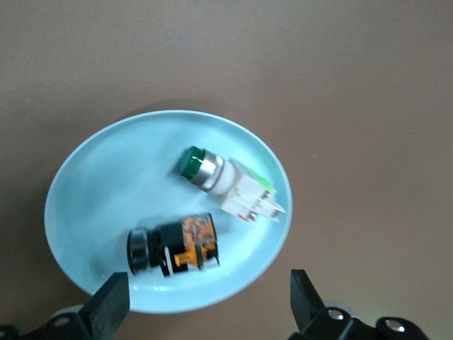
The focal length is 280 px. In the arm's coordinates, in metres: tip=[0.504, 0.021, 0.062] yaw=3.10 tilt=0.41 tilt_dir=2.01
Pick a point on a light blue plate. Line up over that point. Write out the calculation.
Light blue plate: at (107, 183)
Going straight down, the gripper lands at: (199, 215)
Offset right in the picture ≈ -0.065 m
Offset up in the picture ≈ 0.034 m
Picture right, in the arm's axes = (cos(yaw), sin(yaw)) = (cos(3.10), sin(3.10)) = (-0.999, 0.042)
Picture up, in the arm's axes = (-sin(yaw), cos(yaw)) = (-0.042, -0.999)
Move = offset right × picture right + offset up × picture up = -0.065 × (-0.999, 0.042) + 0.034 × (-0.042, -0.999) = (0.064, -0.037) m
Goal = tip + move = (0.504, 0.021) + (0.064, -0.037) = (0.568, -0.016) m
Distance to move = √(0.064² + (-0.037)²) = 0.074 m
Already lined up (within 0.02 m)? 0.074 ≥ 0.02, so no
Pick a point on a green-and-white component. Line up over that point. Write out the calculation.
Green-and-white component: at (226, 182)
Going straight down, the gripper lands at: (199, 215)
Offset right in the picture ≈ 0.019 m
Offset up in the picture ≈ 0.037 m
Picture right, in the arm's axes = (cos(yaw), sin(yaw)) = (cos(3.10), sin(3.10)) = (-0.999, 0.042)
Picture up, in the arm's axes = (-sin(yaw), cos(yaw)) = (-0.042, -0.999)
Move = offset right × picture right + offset up × picture up = 0.019 × (-0.999, 0.042) + 0.037 × (-0.042, -0.999) = (-0.021, -0.036) m
Goal = tip + move = (0.504, 0.021) + (-0.021, -0.036) = (0.483, -0.015) m
Distance to move = √((-0.021)² + (-0.036)²) = 0.042 m
Already lined up (within 0.02 m)? 0.042 ≥ 0.02, so no
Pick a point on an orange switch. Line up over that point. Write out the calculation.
Orange switch: at (177, 244)
Going straight down, the gripper lands at: (199, 215)
Offset right in the picture ≈ -0.020 m
Offset up in the picture ≈ -0.010 m
Picture right, in the arm's axes = (cos(yaw), sin(yaw)) = (cos(3.10), sin(3.10)) = (-0.999, 0.042)
Picture up, in the arm's axes = (-sin(yaw), cos(yaw)) = (-0.042, -0.999)
Move = offset right × picture right + offset up × picture up = -0.020 × (-0.999, 0.042) + (-0.010) × (-0.042, -0.999) = (0.020, 0.009) m
Goal = tip + move = (0.504, 0.021) + (0.020, 0.009) = (0.524, 0.030) m
Distance to move = √(0.020² + 0.009²) = 0.022 m
Already lined up (within 0.02 m)? 0.022 ≥ 0.02, so no
